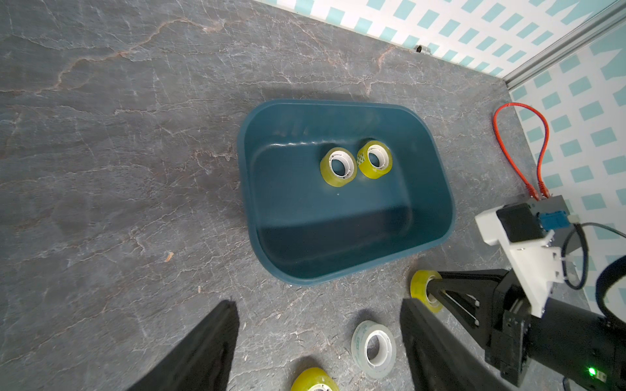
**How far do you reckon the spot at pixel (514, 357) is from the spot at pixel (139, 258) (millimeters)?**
about 342 mm

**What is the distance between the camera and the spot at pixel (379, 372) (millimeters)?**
about 226 mm

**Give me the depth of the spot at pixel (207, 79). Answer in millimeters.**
about 263 mm

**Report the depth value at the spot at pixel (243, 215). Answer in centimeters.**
about 23.7 cm

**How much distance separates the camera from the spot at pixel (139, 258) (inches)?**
about 7.7 in

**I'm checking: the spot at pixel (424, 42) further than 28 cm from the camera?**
yes

